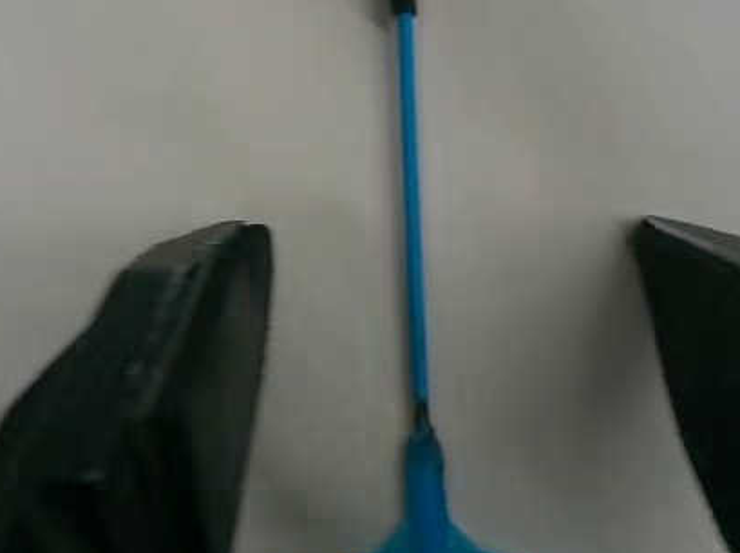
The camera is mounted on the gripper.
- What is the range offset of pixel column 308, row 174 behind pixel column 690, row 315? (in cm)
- 2.1 cm
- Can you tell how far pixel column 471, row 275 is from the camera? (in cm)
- 9.9 cm
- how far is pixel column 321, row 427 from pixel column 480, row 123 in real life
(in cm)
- 4.8 cm
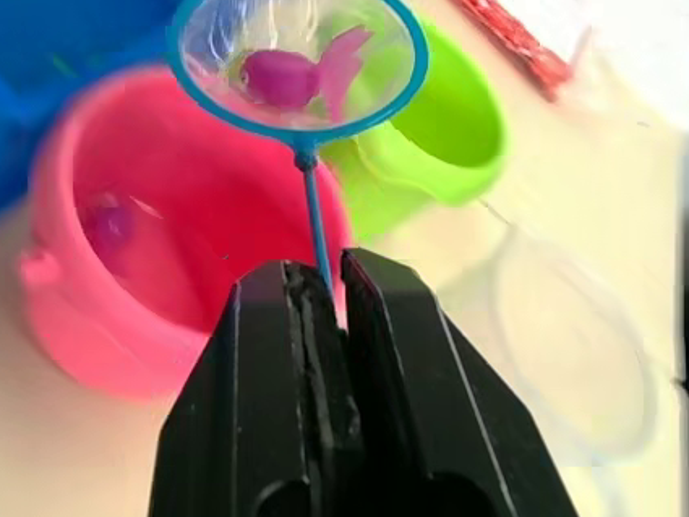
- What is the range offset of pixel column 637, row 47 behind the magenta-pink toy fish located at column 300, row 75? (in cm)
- 51.8 cm
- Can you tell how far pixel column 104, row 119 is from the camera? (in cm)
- 21.5 cm
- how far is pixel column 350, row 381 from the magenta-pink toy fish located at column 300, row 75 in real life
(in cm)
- 12.4 cm
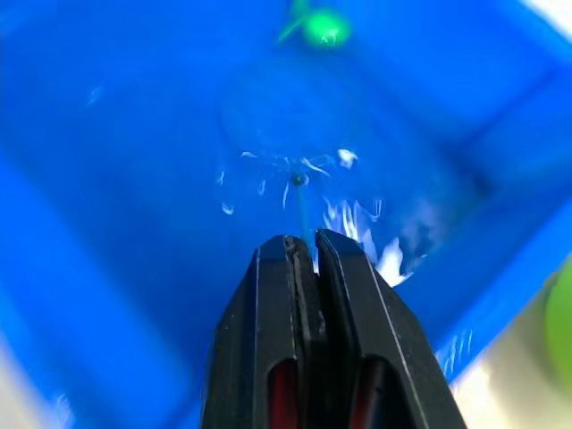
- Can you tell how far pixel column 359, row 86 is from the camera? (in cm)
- 17.9 cm
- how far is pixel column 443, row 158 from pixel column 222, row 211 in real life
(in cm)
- 11.0 cm
